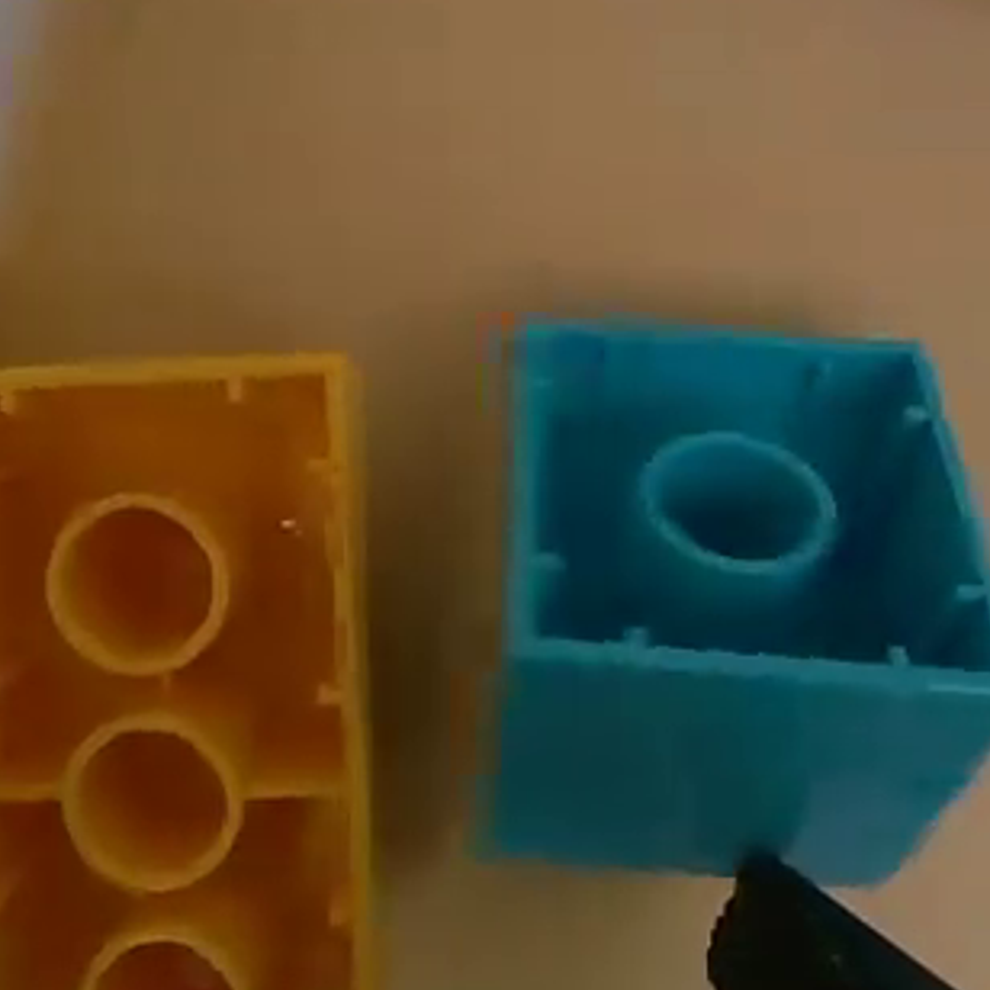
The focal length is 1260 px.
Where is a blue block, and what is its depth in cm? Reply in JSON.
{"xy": [814, 737], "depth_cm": 8.1}
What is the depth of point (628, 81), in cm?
10.6
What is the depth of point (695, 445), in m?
0.091
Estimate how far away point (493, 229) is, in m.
0.109
